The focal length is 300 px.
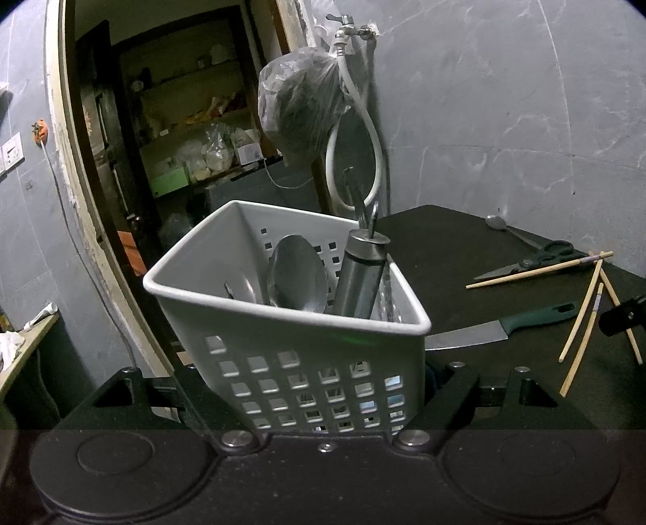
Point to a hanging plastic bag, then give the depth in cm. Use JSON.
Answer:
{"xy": [299, 105], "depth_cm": 58.7}

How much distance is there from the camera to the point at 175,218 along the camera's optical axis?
164.9cm

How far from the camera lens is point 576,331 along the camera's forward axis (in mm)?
222

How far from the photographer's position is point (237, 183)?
1.076 metres

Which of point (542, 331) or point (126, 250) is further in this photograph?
point (126, 250)

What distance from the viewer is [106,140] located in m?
1.123

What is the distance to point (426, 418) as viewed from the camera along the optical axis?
0.223 ft

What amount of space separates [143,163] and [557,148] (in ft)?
6.871

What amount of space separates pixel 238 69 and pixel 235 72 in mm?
29

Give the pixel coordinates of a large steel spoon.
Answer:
(299,275)

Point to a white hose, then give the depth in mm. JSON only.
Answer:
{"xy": [373, 134], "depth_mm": 711}

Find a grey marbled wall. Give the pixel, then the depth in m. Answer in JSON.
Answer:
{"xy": [505, 101], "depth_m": 0.369}

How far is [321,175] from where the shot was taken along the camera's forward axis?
90.5 centimetres

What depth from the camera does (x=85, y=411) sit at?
0.058 m

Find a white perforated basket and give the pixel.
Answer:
(283, 355)

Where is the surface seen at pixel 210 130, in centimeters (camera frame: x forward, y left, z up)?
(171.6, 77.7, 97.4)

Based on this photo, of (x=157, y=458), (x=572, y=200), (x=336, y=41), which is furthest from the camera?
(x=336, y=41)

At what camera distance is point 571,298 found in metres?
0.265

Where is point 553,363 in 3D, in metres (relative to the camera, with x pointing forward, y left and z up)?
(0.203, -0.196, -0.074)

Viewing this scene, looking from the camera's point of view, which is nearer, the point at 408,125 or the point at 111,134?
the point at 408,125

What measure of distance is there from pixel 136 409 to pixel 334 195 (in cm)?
71.1

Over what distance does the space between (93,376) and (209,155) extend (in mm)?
1543
